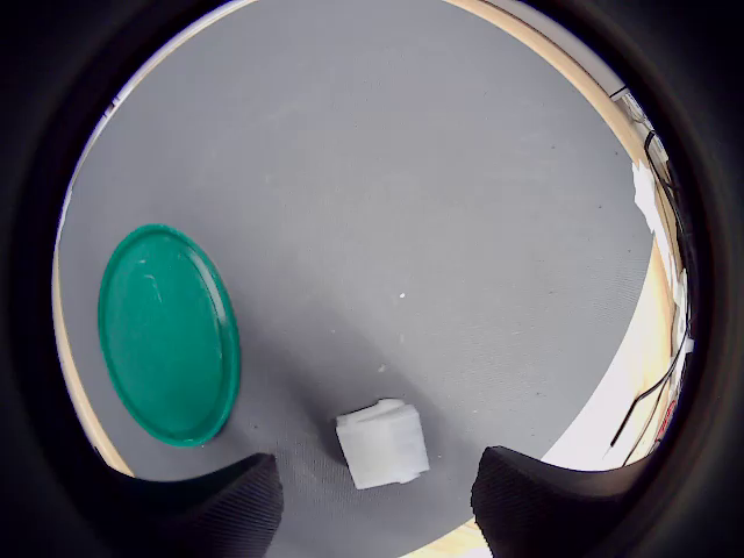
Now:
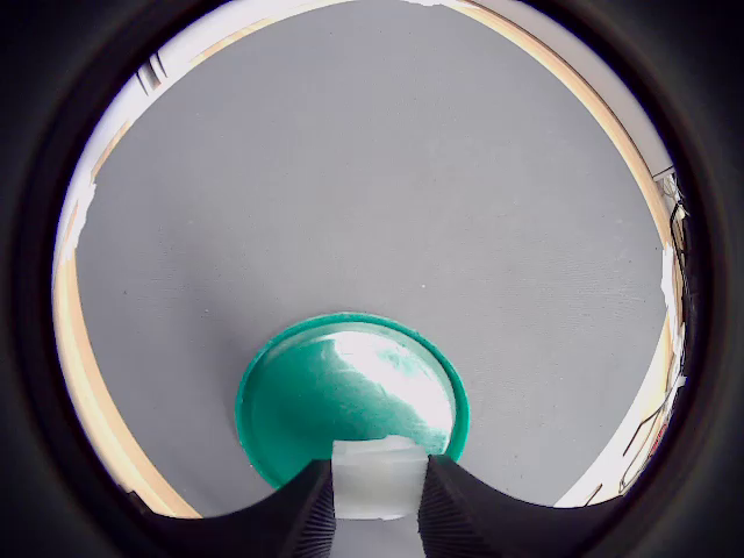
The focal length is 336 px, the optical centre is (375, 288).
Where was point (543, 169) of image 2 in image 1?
[375, 57]
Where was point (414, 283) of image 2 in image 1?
[193, 188]
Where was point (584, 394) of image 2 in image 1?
[471, 330]
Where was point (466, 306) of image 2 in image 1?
[236, 199]
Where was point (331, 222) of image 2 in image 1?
[155, 161]
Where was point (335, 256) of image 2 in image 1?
[150, 184]
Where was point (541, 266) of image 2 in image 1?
[346, 143]
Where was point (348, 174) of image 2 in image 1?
[174, 123]
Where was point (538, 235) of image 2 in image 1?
[347, 113]
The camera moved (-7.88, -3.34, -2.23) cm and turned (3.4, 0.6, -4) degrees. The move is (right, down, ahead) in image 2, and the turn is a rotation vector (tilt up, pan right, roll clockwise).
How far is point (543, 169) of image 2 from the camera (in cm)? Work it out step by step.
Same point in image 1: (375, 57)
Lens distortion: too large to triangulate
Depth by eye ≈ 13.1 cm
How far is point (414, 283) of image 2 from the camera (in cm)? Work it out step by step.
Same point in image 1: (193, 188)
Lens distortion: too large to triangulate
Depth by eye ≈ 11.9 cm
